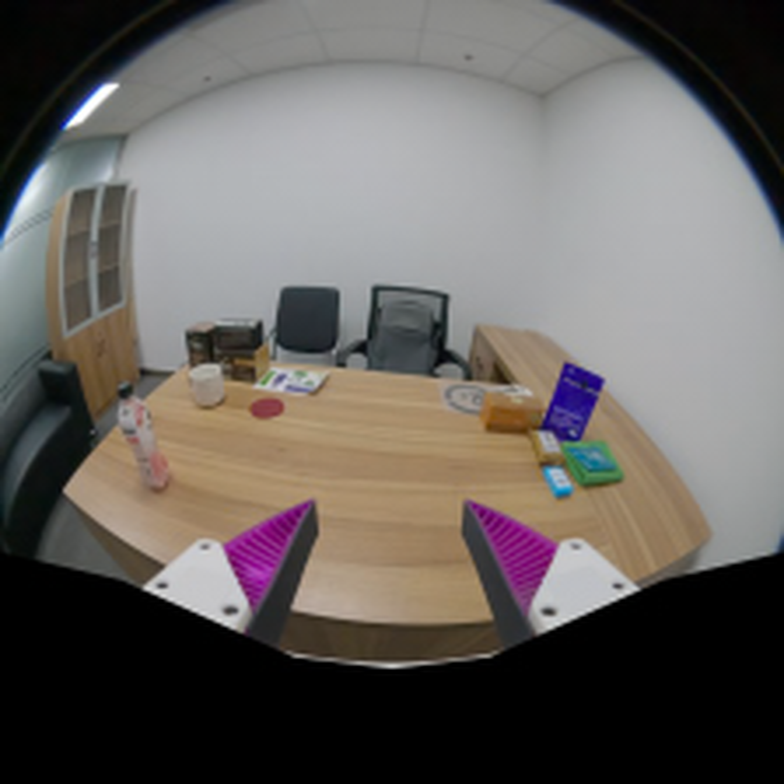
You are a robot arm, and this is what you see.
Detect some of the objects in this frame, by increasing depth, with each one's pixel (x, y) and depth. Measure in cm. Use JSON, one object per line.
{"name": "pink bottle", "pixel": [134, 418], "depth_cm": 35.6}
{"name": "blue small box", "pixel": [554, 477], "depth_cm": 55.6}
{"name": "green package", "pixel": [575, 467], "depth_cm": 58.5}
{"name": "orange box", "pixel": [547, 453], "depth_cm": 61.4}
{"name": "white mug", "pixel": [208, 379], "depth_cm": 64.4}
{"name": "purple box", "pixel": [575, 397], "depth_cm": 67.6}
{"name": "orange box", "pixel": [502, 411], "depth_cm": 70.2}
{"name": "red round coaster", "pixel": [264, 407], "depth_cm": 71.6}
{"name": "black box", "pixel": [197, 337], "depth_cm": 76.4}
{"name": "orange box", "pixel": [250, 365], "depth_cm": 79.0}
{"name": "magazine", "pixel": [278, 379], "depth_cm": 85.5}
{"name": "wooden cabinet", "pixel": [484, 365], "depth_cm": 143.0}
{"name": "black office chair", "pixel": [407, 330], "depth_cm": 149.4}
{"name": "black office chair", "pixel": [306, 316], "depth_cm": 170.7}

